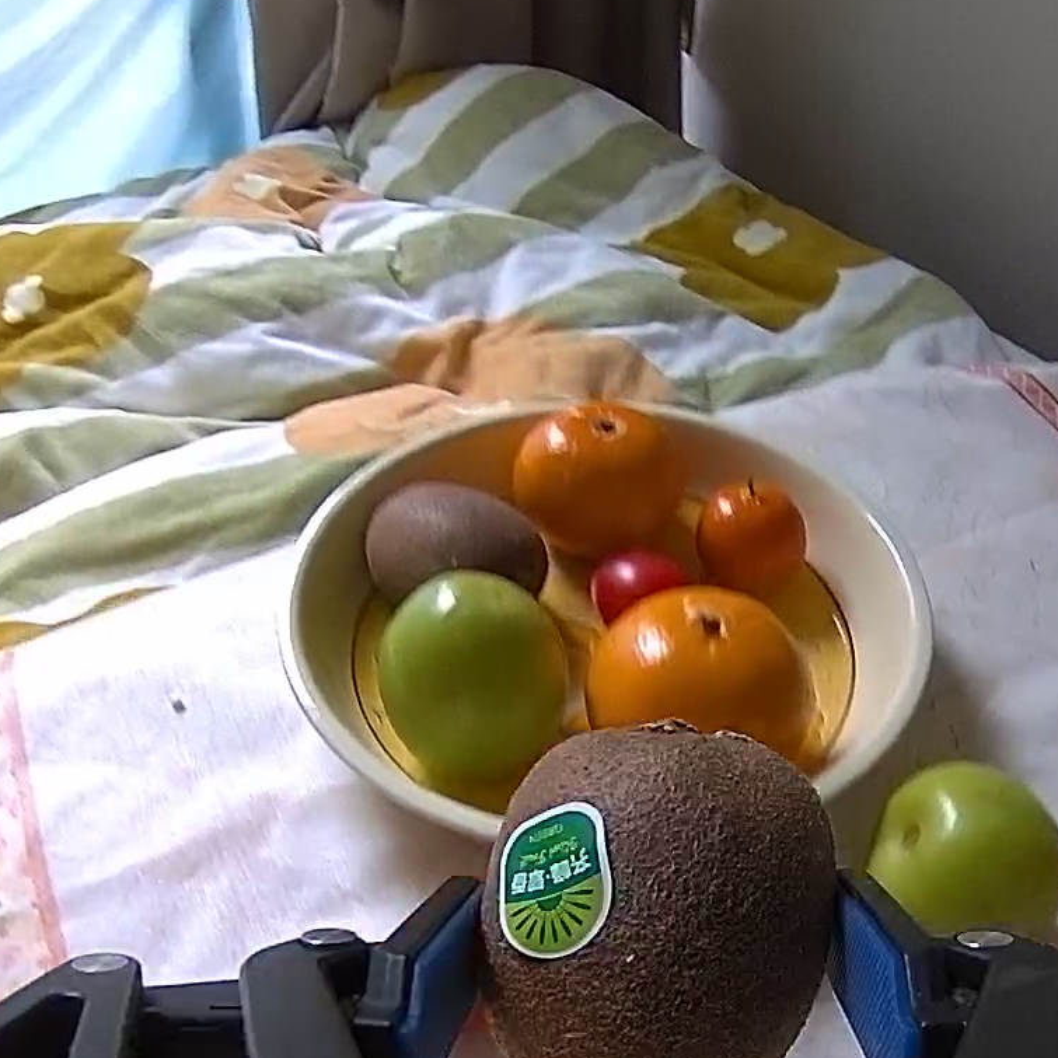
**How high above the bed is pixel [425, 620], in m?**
approximately 0.055 meters

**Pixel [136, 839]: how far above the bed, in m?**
approximately 0.000 meters

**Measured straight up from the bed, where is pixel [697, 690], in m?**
approximately 0.051 meters

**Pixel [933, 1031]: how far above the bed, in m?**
approximately 0.153 meters

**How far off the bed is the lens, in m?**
approximately 0.249 meters

